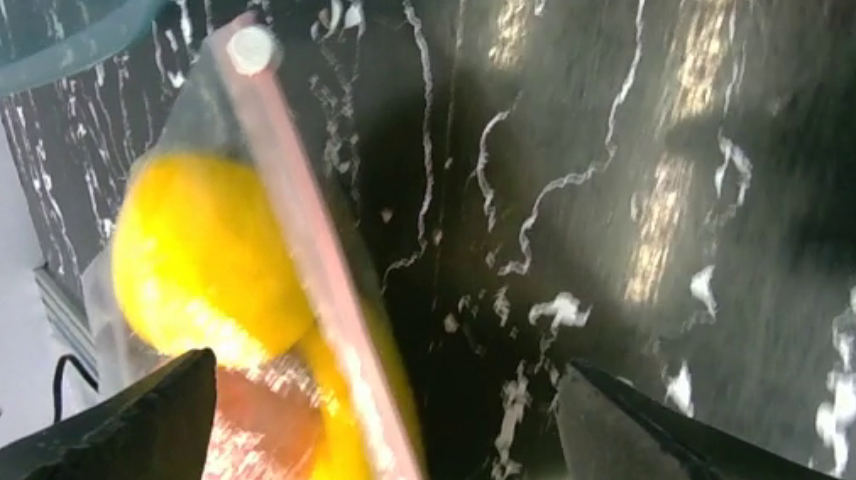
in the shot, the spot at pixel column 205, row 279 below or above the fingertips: above
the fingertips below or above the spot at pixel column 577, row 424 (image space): above
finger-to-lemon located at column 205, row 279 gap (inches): 3.4
